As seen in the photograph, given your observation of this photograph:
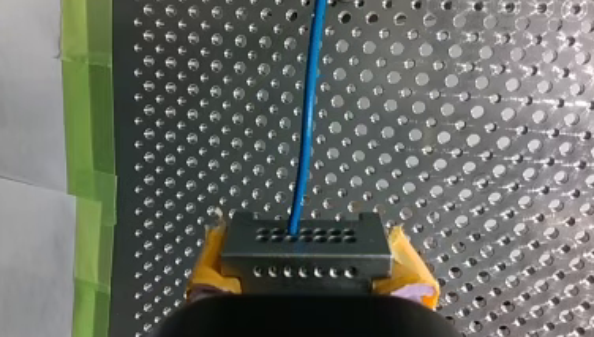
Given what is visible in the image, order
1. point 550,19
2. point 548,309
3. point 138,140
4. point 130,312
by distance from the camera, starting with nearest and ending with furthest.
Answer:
1. point 550,19
2. point 548,309
3. point 138,140
4. point 130,312

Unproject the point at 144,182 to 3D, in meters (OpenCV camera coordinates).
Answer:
(-0.133, 0.012, 0.417)

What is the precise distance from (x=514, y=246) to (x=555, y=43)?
0.142m

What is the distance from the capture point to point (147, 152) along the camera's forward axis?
0.411 meters

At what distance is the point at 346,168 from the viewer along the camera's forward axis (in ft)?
1.223

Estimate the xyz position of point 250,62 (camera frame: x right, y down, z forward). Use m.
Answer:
(-0.036, -0.083, 0.374)

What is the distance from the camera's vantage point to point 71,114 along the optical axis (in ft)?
1.392

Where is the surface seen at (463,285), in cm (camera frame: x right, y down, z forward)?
(12.7, 8.9, 36.0)

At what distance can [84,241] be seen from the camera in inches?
17.52

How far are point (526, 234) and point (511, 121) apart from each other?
8.3 centimetres

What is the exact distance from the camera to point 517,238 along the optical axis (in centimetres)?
34.4

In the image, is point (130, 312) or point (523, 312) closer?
point (523, 312)

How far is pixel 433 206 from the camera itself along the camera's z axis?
355 millimetres

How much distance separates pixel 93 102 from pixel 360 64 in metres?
0.233

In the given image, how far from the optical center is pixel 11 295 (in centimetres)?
49.3

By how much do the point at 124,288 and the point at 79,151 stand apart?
13.2 centimetres

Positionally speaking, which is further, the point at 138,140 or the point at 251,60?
the point at 138,140

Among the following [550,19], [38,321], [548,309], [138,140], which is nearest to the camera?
[550,19]

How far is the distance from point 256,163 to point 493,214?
18.4 cm

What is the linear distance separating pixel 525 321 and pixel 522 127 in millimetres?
146

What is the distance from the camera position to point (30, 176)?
44.9 centimetres

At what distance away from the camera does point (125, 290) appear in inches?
17.42

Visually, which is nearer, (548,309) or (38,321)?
(548,309)
